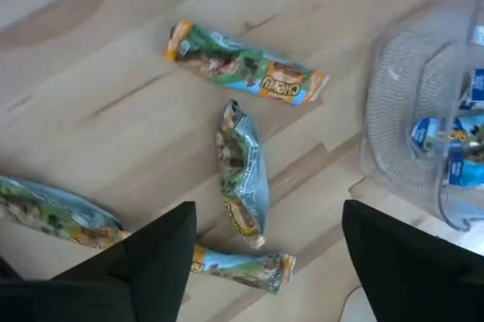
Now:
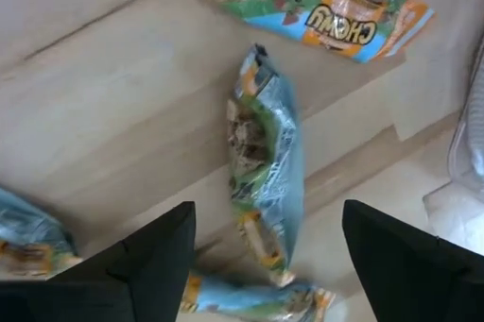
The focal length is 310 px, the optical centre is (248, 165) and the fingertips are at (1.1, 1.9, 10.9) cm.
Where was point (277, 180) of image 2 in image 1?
[250, 180]
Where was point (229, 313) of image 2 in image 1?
[225, 272]
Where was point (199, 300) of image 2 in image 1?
[205, 261]
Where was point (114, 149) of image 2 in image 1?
[146, 166]
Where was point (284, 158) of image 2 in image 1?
[253, 165]
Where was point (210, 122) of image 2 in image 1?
[206, 146]
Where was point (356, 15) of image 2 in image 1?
[287, 80]
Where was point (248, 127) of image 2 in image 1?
[230, 148]
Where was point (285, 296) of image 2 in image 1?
[261, 259]
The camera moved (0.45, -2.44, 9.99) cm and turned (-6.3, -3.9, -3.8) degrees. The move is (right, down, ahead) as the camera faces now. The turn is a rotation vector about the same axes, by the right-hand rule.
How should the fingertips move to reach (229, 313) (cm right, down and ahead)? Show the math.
In image 1: (225, 272)
Lens distortion: small
Corrected for the turn = (225, 272) rotated by (6.3, 3.9, 3.8) degrees = (241, 234)
Shift in y = 234 - 313 = -79 px
Pixels from centre = 234 - 165 = 69 px
Depth = (focal length * move down - pixels from centre * move ahead) / shift = (310 * (-2.44) - 69 * 9.99) / (-79) = (-756.4 - 689.31) / (-79) = -1445.71 / (-79) = 18.3 cm
Right of the camera = (x - centre x) * depth / focal length = (229 - 248) * 18.3 / 310 = -1.1 cm
Down from the camera = (y - centre y) * depth / focal length = (313 - 165) * 18.3 / 310 = 8.7 cm
From the fingertips = (right, down, depth) - fingertips = (-1.1, 8.7, 18.3) - (1.1, 1.9, 10.9) = (-2.2, 6.8, 7.4) cm
If I closed now, would that point be between the fingertips? no
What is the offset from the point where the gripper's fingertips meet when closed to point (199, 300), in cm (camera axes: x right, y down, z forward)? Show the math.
In image 1: (205, 261)
Lens distortion: small
Corrected for the turn = (205, 261) rotated by (6.3, 3.9, 3.8) degrees = (222, 222)
Shift in y = 222 - 300 = -78 px
Pixels from centre = 222 - 165 = 57 px
Depth = (focal length * move down - pixels from centre * move ahead) / shift = (310 * (-2.44) - 57 * 9.99) / (-78) = (-756.4 - 569.43) / (-78) = -1325.83 / (-78) = 17.0 cm
Right of the camera = (x - centre x) * depth / focal length = (199 - 248) * 17.0 / 310 = -2.7 cm
Down from the camera = (y - centre y) * depth / focal length = (300 - 165) * 17.0 / 310 = 7.4 cm
From the fingertips = (right, down, depth) - fingertips = (-2.7, 7.4, 17.0) - (1.1, 1.9, 10.9) = (-3.8, 5.5, 6.1) cm
If I closed now, would that point be between the fingertips? no
